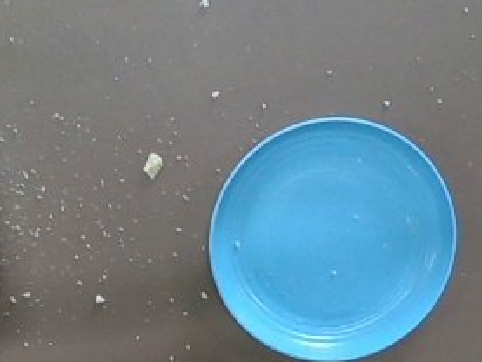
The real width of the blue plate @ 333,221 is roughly 197 mm.
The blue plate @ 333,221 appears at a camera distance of 553 mm.
